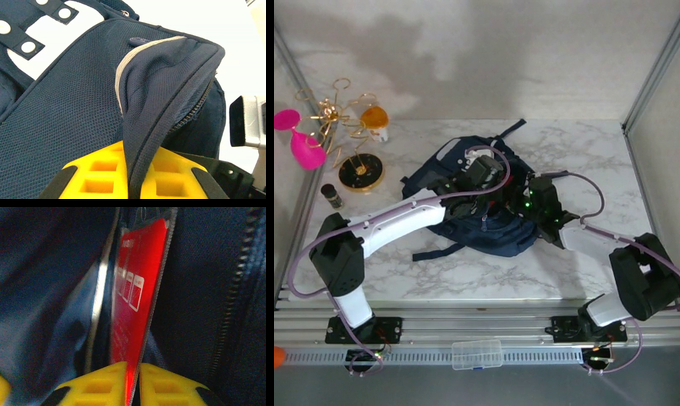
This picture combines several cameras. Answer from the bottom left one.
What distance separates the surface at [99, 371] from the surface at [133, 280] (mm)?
63 millimeters

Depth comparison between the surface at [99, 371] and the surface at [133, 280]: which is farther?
the surface at [133, 280]

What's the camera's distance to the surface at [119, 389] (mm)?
63 millimeters

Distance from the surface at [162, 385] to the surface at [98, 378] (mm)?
28 millimeters

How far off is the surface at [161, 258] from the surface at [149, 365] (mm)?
56 millimeters

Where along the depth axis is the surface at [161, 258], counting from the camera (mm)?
83 millimeters

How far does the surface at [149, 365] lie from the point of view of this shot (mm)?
85 millimeters

